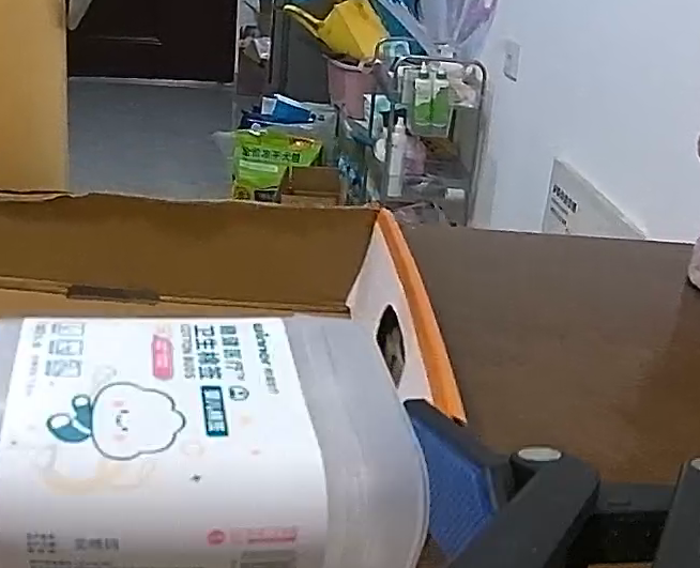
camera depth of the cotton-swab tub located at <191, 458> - 11.8 cm
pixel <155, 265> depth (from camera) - 48.1 cm
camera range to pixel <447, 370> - 30.9 cm
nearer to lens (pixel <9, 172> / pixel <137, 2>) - Pixel <9, 172>
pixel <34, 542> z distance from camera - 10.7 cm
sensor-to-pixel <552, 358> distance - 48.2 cm
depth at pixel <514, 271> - 60.4 cm
